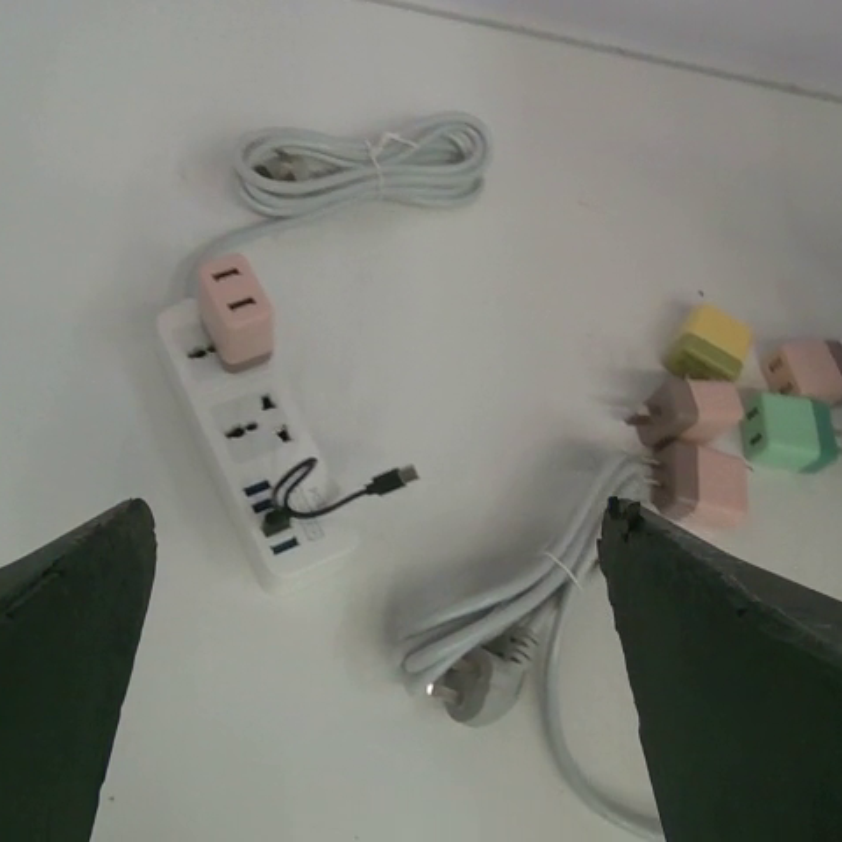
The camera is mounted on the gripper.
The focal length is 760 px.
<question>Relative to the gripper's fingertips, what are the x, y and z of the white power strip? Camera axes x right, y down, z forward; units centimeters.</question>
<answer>-6.9, -2.4, 22.8</answer>
